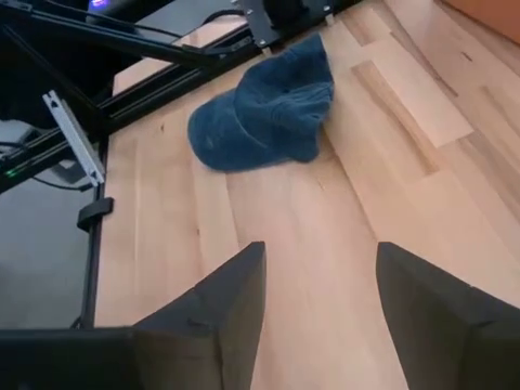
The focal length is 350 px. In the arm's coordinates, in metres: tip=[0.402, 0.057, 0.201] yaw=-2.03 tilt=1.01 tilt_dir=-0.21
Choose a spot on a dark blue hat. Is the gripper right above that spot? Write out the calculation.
Dark blue hat: pixel (255, 128)
Going straight down, the gripper lands at: (408, 365)
Error right in the image ≈ -0.122 m
Error up in the image ≈ 0.252 m
Image right, in the arm's axes = (cos(yaw), sin(yaw)) = (cos(-2.03), sin(-2.03)) = (-0.443, -0.896)
Image up, in the arm's axes = (-sin(yaw), cos(yaw)) = (0.896, -0.443)
Move = error right × image right + error up × image up = -0.122 × (-0.443, -0.896) + 0.252 × (0.896, -0.443) = (0.280, -0.002) m
Goal = tip + move = (0.402, 0.057) + (0.280, -0.002) = (0.682, 0.055) m
Length of the move = √(0.280² + (-0.002)²) = 0.280 m
Lined up (within 0.02 m)? 0.280 ≥ 0.02, so no
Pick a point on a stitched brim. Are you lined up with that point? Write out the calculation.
Stitched brim: pixel (225, 147)
Going straight down, the gripper lands at: (408, 365)
Error right in the image ≈ -0.168 m
Error up in the image ≈ 0.247 m
Image right, in the arm's axes = (cos(yaw), sin(yaw)) = (cos(-2.03), sin(-2.03)) = (-0.443, -0.896)
Image up, in the arm's axes = (-sin(yaw), cos(yaw)) = (0.896, -0.443)
Move = error right × image right + error up × image up = -0.168 × (-0.443, -0.896) + 0.247 × (0.896, -0.443) = (0.296, 0.041) m
Goal = tip + move = (0.402, 0.057) + (0.296, 0.041) = (0.698, 0.098) m
Length of the move = √(0.296² + 0.041²) = 0.299 m
Lined up (within 0.02 m)? 0.299 ≥ 0.02, so no
